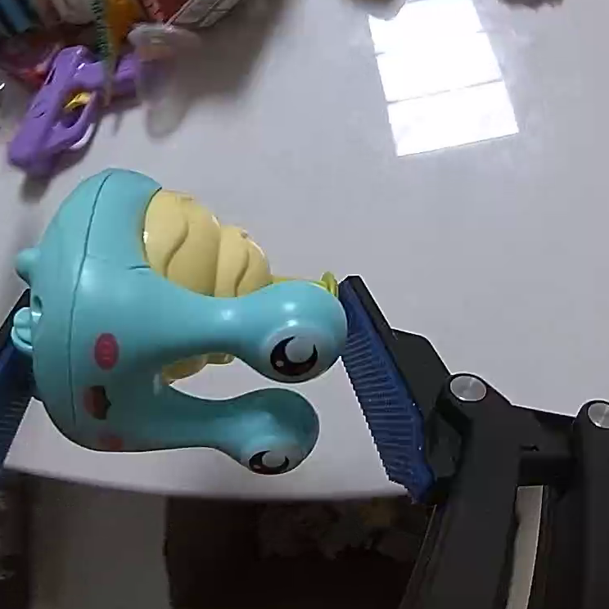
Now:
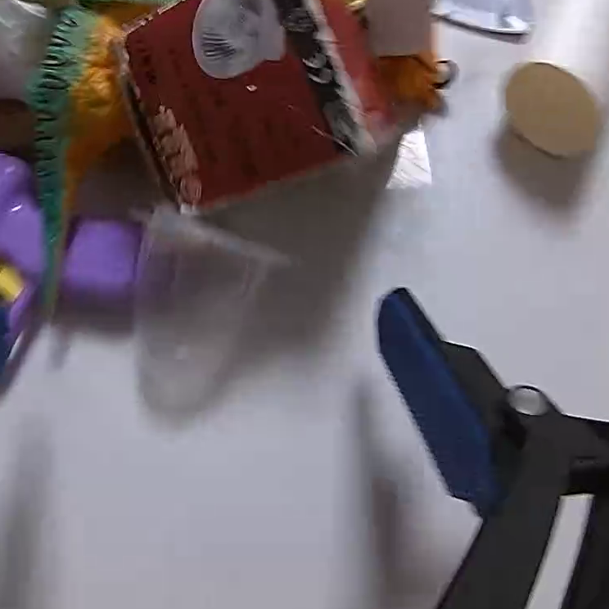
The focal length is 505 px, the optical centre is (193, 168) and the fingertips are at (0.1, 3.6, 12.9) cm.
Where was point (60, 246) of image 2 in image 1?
[112, 70]
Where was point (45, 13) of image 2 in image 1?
out of view
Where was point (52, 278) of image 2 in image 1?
[106, 86]
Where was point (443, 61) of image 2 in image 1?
out of view
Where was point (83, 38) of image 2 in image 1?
out of view
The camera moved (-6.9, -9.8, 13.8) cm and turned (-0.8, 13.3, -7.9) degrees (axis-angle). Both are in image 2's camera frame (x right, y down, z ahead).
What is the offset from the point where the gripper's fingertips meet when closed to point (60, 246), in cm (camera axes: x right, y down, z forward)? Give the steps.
Same point in image 1: (112, 70)
Lens distortion: small
Corrected for the turn = (112, 70) rotated by (0.8, -13.3, 7.9) degrees = (1, 37)
Disparity in y = 37 - 246 = -209 px
Pixels from centre = 37 - 168 = -131 px
Depth = (focal length × move down - pixels from centre × move ahead) / disparity = (505 × (-9.8) - (-131) × 13.8) / (-209) = (-4949 - (-1807.8)) / (-209) = -3141.2 / (-209) = 15.0 cm
Right of the camera ≈ -4.1 cm
Down from the camera ≈ 2.4 cm
From the fingertips = (right, down, depth) - fingertips = (-4.1, 2.4, 15.0) - (0.1, 3.6, 12.9) = (-4.2, -1.2, 2.1) cm
Between the fingers? no
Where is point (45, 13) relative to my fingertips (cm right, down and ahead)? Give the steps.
Same point in image 1: out of view, so can't triangulate
Estimated depth ≈ 14.6 cm
Right of the camera ≈ -4.6 cm
Down from the camera ≈ -4.8 cm
From the fingertips = (right, down, depth) - fingertips = (-4.6, -4.8, 14.6) - (0.1, 3.6, 12.9) = (-4.7, -8.4, 1.7) cm
Between the fingers? no
